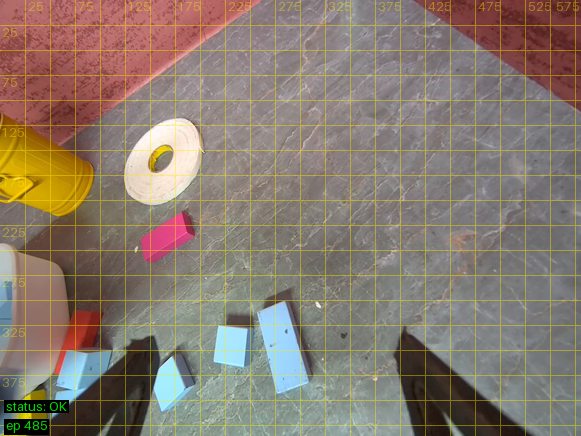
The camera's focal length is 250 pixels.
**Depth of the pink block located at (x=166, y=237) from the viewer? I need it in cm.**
28.1 cm

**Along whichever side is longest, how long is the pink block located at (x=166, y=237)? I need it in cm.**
6.5 cm

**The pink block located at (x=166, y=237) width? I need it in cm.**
3.2 cm

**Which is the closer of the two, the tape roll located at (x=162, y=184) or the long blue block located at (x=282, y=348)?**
The long blue block

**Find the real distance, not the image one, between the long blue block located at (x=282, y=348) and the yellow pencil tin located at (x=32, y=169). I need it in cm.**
36.7 cm

